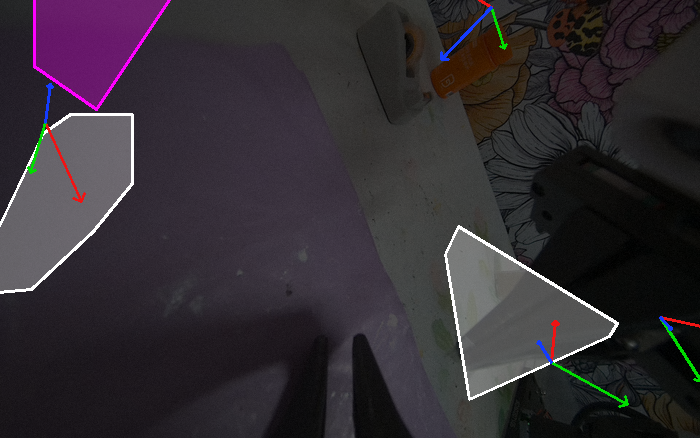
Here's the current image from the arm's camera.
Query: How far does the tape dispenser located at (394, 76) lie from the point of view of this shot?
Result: 28.8 centimeters
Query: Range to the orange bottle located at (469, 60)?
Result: 38.3 centimeters
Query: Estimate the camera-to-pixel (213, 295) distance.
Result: 7.3 centimeters
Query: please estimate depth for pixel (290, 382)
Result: 8.4 centimeters
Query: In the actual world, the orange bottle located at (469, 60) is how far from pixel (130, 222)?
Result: 46.5 centimeters
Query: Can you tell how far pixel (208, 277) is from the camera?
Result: 7.3 centimeters
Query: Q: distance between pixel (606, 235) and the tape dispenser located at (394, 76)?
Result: 25.1 centimeters
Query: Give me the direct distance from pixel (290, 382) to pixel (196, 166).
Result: 7.3 centimeters
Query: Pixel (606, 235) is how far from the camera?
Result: 9.6 centimeters
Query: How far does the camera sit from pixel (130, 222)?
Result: 6.4 centimeters
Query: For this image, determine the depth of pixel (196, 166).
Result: 7.7 centimeters
